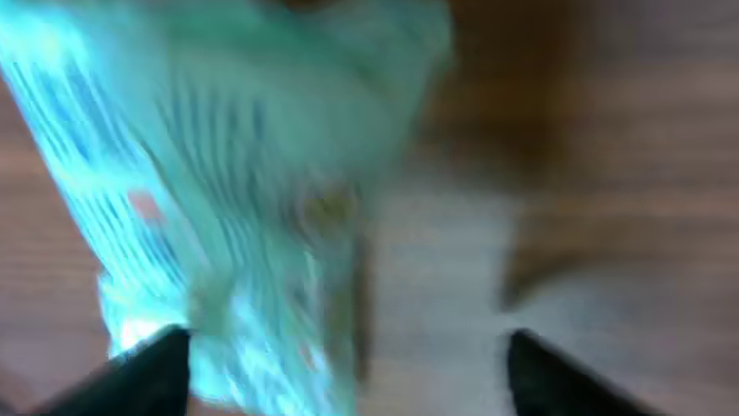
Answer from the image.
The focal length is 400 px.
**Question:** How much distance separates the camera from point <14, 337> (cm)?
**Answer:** 16.8 cm

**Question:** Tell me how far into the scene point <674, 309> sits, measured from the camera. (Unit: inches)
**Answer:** 3.8 in

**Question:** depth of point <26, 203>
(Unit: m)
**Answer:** 0.123 m

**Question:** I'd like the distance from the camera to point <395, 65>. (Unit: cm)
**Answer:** 7.9 cm

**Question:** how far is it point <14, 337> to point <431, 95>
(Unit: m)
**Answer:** 0.205 m

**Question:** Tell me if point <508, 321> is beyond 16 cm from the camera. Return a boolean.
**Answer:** False

